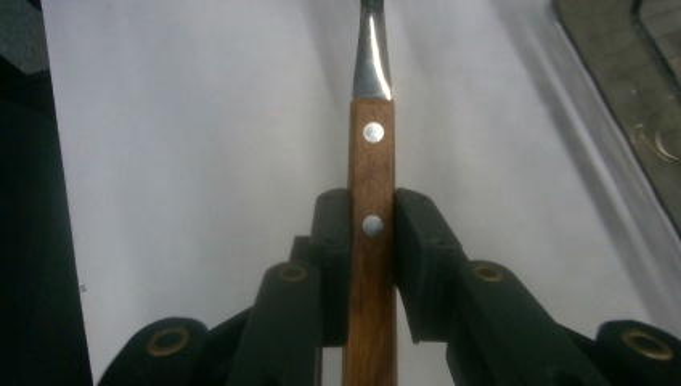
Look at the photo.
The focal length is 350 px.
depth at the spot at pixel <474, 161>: 0.150 meters.
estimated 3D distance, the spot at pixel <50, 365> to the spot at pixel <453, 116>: 0.214 meters.
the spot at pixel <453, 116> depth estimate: 0.155 meters.
